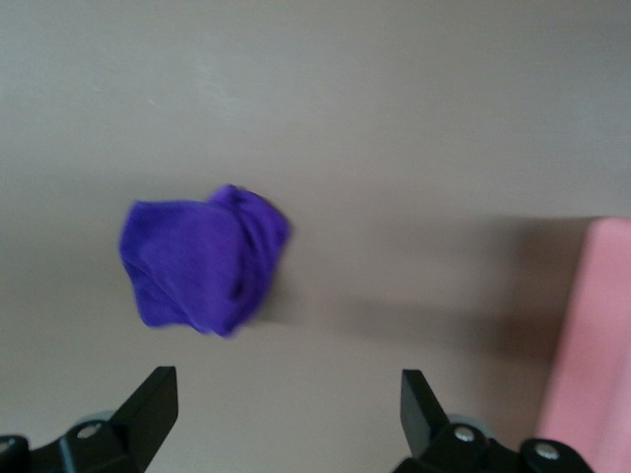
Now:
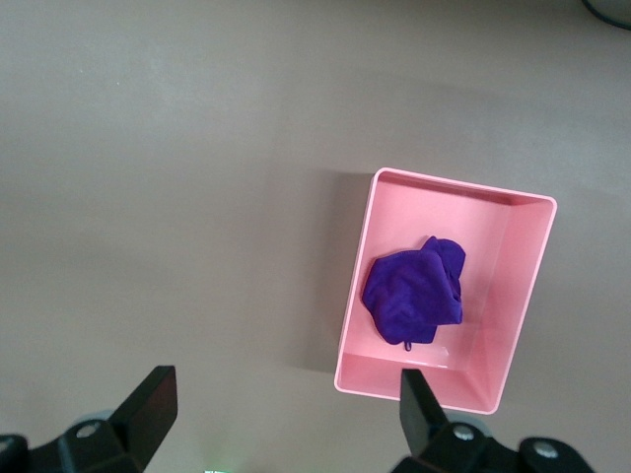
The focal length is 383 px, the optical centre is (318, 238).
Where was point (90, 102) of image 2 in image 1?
[113, 136]
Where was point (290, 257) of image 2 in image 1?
[436, 358]
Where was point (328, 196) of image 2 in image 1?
[504, 259]
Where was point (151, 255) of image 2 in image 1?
[218, 357]
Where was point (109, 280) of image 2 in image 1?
hidden
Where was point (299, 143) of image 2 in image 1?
[451, 173]
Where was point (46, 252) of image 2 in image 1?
[76, 353]
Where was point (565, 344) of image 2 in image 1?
out of view
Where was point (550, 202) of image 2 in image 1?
out of view
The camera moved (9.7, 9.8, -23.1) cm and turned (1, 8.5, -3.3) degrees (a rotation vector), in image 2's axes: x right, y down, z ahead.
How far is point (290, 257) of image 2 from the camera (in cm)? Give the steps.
Same point in image 1: (436, 358)
Lens distortion: small
Without the rotation = (436, 358) rotated by (-1, -8.5, 3.3) degrees = (370, 366)
Shift in y = 366 - 257 = 109 px
Pixels from centre = 366 - 238 = 128 px
Depth = (focal length * move down - pixels from centre * move ahead) / shift = (383 * 9.8 - 128 * (-23.1)) / 109 = (3753.4 - (-2956.8)) / 109 = 6710.2 / 109 = 61.6 cm
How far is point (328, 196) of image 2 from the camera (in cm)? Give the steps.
Same point in image 1: (504, 259)
Lens distortion: small
Without the rotation = (504, 259) rotated by (-1, -8.5, 3.3) degrees = (437, 273)
Shift in x = 437 - 328 = 109 px
Pixels from centre = 437 - 318 = 119 px
Depth = (focal length * move right - pixels from centre * move ahead) / shift = (383 * 9.7 - 119 * (-23.1)) / 109 = (3715.1 - (-2748.9)) / 109 = 6464 / 109 = 59.3 cm
